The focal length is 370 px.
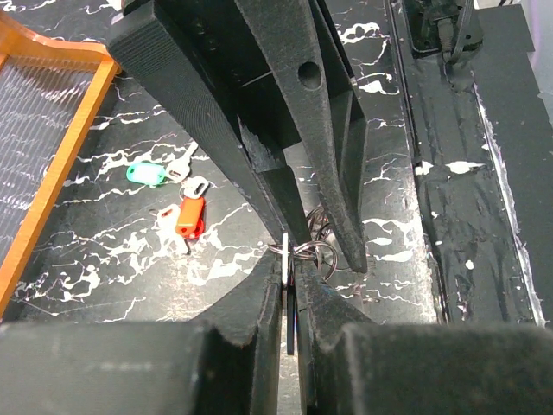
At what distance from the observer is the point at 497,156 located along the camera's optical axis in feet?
1.07

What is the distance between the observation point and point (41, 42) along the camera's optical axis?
44.9 cm

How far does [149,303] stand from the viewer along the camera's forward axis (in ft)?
1.15

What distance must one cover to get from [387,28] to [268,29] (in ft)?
1.12

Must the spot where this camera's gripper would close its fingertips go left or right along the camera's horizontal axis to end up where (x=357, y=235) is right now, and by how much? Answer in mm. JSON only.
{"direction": "right", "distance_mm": 27}

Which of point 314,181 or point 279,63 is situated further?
point 314,181

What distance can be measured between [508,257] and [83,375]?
33.6 cm

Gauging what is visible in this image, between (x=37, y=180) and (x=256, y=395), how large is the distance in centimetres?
46.1

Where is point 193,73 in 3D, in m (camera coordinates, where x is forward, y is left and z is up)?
(0.130, 0.029, 0.046)

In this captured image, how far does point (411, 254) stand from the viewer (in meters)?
0.31

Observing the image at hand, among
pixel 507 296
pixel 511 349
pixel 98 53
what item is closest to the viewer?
pixel 511 349

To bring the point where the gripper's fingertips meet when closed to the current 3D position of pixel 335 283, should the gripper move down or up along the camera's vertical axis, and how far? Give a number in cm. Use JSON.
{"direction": "down", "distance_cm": 4.6}

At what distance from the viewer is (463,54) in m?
0.37

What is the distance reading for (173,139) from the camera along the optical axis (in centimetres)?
41.2

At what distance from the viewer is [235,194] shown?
37.1cm

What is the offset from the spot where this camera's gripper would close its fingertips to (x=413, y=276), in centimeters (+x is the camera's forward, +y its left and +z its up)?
(15.7, -11.0, -3.8)

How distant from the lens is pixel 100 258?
378 mm

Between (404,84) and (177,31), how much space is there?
302mm

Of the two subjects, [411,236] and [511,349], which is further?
[411,236]

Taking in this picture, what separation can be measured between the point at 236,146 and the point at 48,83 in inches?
17.96

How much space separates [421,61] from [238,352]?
0.41 meters

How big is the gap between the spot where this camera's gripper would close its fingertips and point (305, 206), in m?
0.20

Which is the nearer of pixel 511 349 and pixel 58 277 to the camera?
pixel 511 349

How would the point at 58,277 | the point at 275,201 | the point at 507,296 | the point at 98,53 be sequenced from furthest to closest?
the point at 98,53 → the point at 58,277 → the point at 507,296 → the point at 275,201

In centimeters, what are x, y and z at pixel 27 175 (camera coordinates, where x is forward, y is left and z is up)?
(43.6, 28.4, 3.6)

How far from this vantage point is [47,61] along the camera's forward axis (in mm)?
481

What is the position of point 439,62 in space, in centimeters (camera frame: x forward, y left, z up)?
(37.6, -16.8, 14.9)
